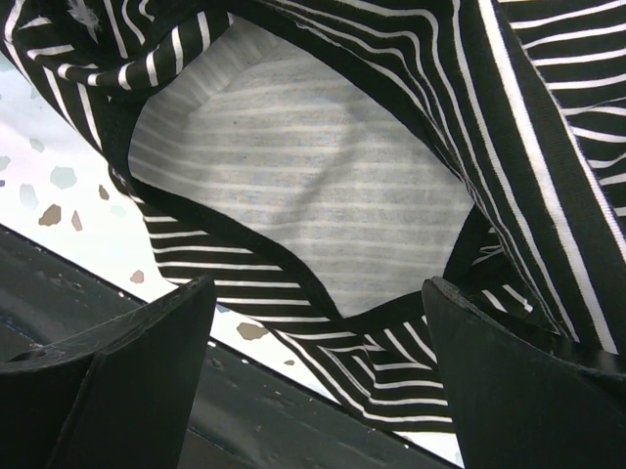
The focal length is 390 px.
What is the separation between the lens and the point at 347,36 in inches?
4.51

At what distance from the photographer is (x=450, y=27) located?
0.087 meters

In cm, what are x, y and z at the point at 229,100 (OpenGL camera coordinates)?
(-4.1, 6.3, -17.3)

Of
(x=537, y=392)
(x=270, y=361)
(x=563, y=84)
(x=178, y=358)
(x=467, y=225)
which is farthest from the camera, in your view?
(x=270, y=361)

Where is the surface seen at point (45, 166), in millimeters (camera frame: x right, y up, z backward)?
(-177, 48, -245)

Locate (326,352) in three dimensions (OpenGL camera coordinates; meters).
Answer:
(0.003, -0.063, -0.217)

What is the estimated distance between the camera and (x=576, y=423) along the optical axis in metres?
0.061

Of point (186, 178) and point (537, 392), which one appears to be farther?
point (186, 178)

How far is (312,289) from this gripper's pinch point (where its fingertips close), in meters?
0.057

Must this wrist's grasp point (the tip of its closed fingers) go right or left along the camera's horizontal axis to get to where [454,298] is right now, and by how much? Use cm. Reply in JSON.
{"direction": "right", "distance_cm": 4.2}

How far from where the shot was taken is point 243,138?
7.17 inches

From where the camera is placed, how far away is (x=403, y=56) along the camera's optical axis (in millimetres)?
111

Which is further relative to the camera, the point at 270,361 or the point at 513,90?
the point at 270,361

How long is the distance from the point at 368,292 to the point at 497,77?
0.133 metres

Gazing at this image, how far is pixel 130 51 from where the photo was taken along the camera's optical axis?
15.0cm

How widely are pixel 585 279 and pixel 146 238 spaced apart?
227 mm

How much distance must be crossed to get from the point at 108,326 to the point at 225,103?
0.116 m

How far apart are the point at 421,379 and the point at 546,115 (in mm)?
162

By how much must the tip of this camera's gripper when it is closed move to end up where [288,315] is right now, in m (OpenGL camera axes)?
(-0.017, -0.023, -0.063)

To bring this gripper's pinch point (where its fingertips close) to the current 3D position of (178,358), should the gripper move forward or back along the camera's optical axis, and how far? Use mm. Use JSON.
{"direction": "back", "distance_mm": 39}

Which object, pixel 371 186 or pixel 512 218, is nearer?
pixel 512 218

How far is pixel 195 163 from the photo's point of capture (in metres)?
0.194

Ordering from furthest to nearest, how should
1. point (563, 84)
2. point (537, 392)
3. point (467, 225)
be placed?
point (467, 225), point (563, 84), point (537, 392)

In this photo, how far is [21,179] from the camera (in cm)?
24.9

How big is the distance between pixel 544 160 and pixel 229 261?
17.0 cm

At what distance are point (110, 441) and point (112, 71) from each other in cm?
11.1

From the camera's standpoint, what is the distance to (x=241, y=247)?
21.4 cm
